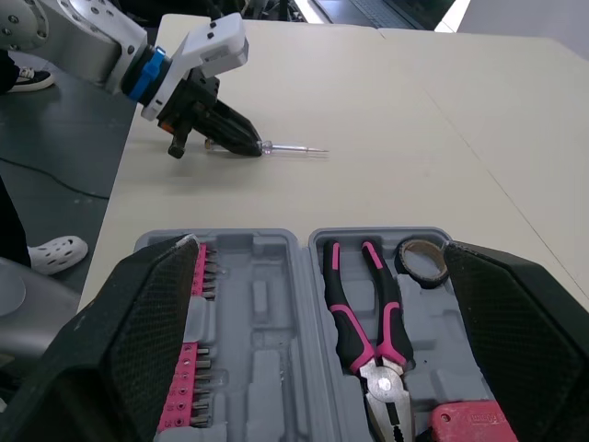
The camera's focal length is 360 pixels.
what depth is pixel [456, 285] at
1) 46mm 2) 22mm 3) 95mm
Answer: 3
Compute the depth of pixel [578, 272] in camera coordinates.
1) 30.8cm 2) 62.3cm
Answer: 1
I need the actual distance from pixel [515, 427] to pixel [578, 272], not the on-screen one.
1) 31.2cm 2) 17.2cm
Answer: 1
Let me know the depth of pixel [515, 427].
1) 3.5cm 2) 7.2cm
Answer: 2
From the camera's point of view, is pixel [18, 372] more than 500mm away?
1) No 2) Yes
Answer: 1
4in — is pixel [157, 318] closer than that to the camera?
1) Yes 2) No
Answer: 1
